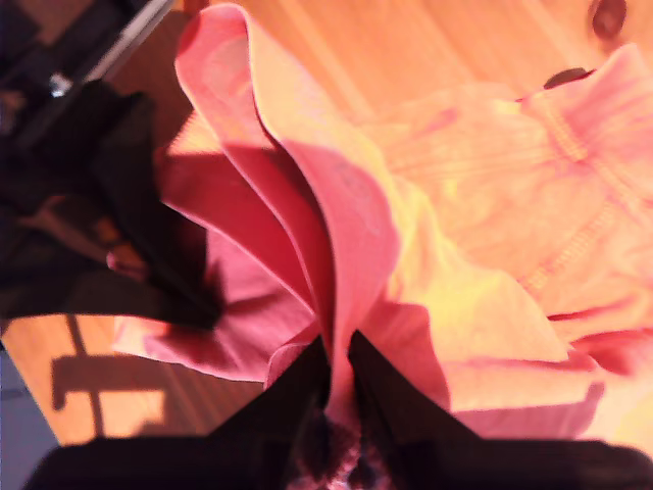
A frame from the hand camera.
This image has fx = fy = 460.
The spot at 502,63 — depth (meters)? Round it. about 0.21 m
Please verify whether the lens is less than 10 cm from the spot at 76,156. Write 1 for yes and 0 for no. 0
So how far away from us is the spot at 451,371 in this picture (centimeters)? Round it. about 16 cm
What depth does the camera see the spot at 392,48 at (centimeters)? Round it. about 21 cm
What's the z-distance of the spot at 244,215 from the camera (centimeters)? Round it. about 15 cm
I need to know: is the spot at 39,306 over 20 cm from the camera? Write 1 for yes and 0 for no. 0
